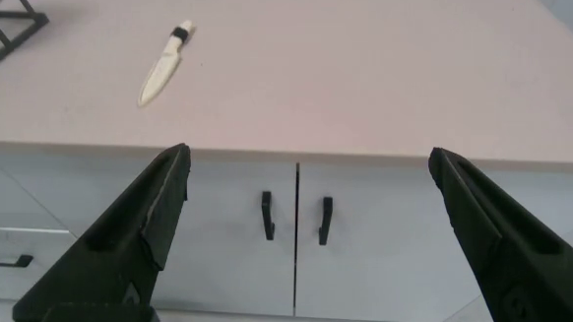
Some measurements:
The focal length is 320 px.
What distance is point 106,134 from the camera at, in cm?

Depth: 37.0 centimetres.

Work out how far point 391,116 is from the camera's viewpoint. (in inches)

14.6 inches.

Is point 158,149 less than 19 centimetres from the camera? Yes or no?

no

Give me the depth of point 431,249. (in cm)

Roughly 49.6 centimetres from the viewpoint.

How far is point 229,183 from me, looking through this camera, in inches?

About 16.0 inches from the camera.

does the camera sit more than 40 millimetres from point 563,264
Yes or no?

yes

